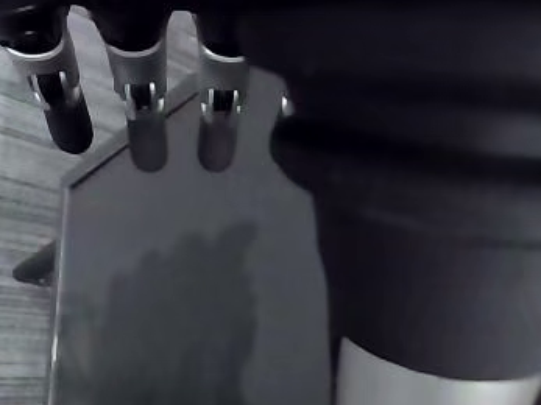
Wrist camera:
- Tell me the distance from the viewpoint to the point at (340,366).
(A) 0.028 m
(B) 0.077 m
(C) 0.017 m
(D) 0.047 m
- B
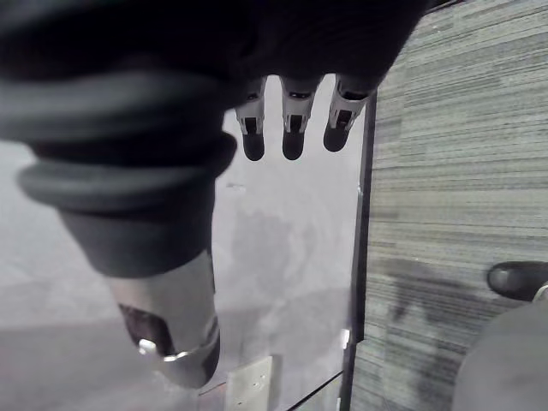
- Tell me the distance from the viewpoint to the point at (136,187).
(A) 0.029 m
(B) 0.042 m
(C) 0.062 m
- C
